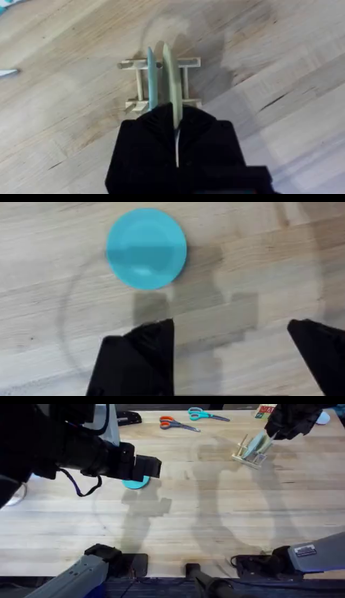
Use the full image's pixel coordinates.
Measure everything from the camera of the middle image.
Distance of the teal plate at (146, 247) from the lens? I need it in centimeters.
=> 37.1 centimeters, roughly.
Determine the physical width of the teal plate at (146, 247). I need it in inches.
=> About 4.6 inches, judging by the image.
